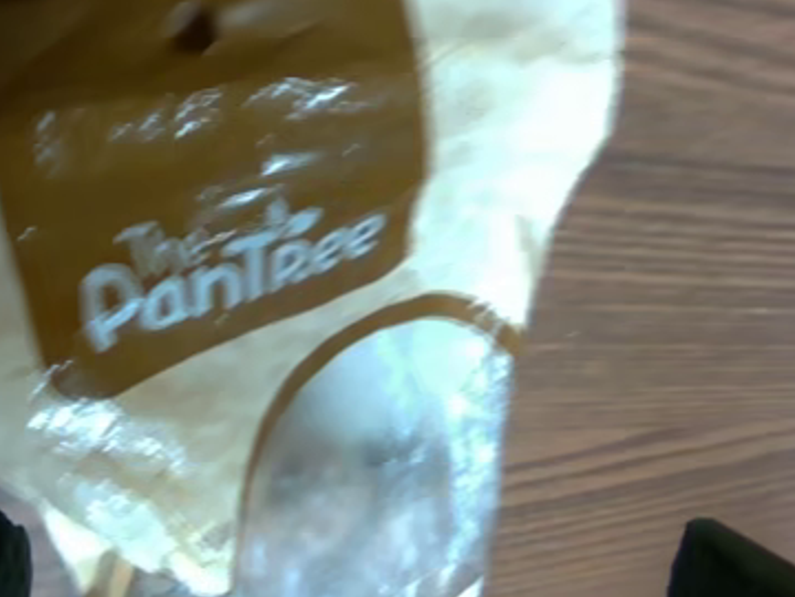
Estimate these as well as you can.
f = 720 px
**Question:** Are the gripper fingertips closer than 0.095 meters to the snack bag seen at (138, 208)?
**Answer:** yes

